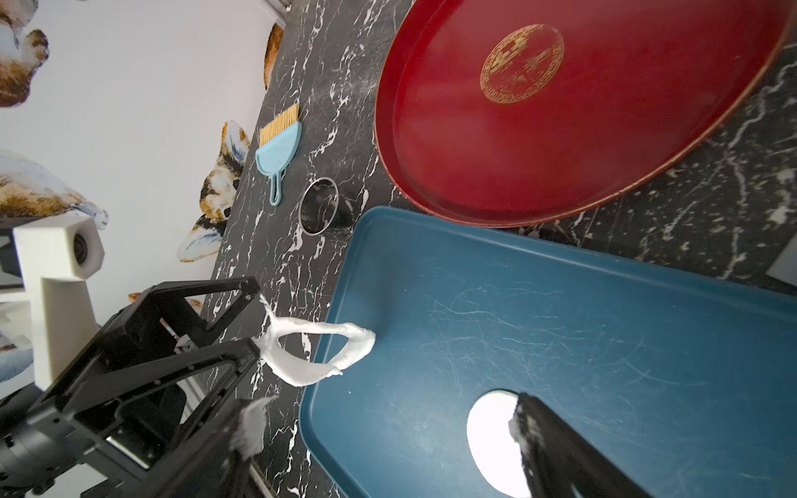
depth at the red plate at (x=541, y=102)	9.8 in
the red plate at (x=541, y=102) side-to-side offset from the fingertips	right by 5.3 in
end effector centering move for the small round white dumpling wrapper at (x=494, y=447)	right by 3.2 in, then down by 5.3 in
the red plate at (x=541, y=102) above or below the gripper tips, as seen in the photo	above
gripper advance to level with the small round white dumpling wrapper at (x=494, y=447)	2.7 in
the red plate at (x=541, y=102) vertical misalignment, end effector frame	up by 3.5 in
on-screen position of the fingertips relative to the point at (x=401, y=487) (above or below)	above
